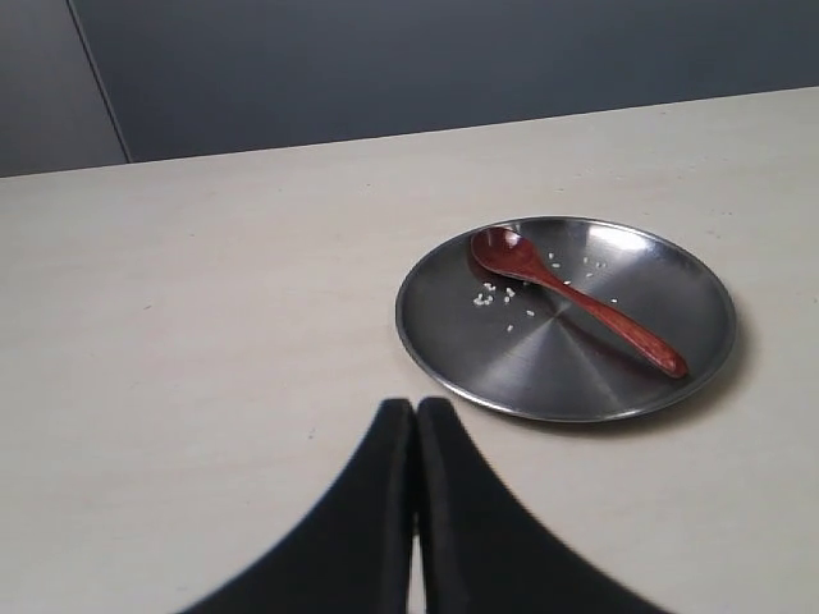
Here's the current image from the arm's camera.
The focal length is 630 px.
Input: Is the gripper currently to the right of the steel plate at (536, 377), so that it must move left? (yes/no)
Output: no
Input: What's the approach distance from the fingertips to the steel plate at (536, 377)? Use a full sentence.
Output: Along where the gripper points, the separation between its tips and the steel plate at (536, 377) is 0.211m.
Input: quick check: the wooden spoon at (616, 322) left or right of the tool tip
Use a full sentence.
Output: Relative to my fingers, the wooden spoon at (616, 322) is on my right.
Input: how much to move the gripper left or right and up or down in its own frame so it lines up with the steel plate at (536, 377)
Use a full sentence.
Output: Aligning the claw with the steel plate at (536, 377) in the tool frame takes 0.071m to the right and 0.105m down.
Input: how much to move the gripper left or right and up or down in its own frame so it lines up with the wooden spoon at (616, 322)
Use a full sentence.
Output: In the gripper's own frame, pointing the fingers straight at the wooden spoon at (616, 322) calls for a shift of 0.120m to the right and 0.081m down.
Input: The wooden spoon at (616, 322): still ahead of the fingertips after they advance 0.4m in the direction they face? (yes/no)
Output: no
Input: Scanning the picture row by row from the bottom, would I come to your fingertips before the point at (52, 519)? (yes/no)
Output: No.
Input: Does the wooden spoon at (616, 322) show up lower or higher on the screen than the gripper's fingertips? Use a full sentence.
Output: In the picture, the wooden spoon at (616, 322) appears higher than the gripper's fingertips.
